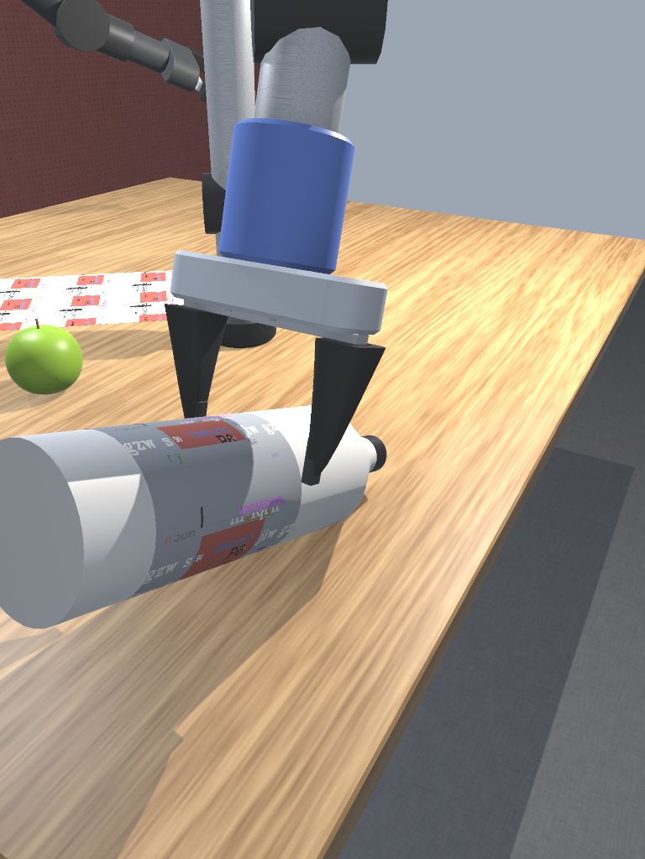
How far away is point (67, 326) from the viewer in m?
0.878

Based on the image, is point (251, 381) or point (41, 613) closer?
point (41, 613)

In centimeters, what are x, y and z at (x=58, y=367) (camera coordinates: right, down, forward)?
(-25.6, -6.1, 68.5)

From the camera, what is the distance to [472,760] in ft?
4.244

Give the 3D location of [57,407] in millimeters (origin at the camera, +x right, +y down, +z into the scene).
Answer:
(-260, -22, 695)

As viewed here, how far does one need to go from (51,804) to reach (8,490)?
156 millimetres

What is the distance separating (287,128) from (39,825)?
36.6 centimetres

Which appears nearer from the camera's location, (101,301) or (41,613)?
(41,613)

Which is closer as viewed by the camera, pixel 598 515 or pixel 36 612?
pixel 36 612

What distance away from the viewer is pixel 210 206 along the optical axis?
0.750 metres

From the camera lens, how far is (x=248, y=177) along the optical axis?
0.382 meters

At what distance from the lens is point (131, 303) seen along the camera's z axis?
0.953 m

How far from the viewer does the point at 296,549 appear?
0.512m

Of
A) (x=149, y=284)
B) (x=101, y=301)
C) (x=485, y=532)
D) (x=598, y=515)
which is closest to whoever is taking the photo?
(x=485, y=532)

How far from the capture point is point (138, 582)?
334 mm

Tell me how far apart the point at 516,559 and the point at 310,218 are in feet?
5.083

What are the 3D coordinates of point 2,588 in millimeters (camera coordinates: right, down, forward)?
(-151, 75, 334)

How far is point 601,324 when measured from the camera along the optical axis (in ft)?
2.983

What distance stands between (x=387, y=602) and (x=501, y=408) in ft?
1.002

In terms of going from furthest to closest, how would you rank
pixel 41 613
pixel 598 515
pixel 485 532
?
pixel 598 515 → pixel 485 532 → pixel 41 613

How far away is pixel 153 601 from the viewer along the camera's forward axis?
0.464m

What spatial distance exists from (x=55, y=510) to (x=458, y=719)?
124.7 cm

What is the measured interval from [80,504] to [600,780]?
4.203 feet
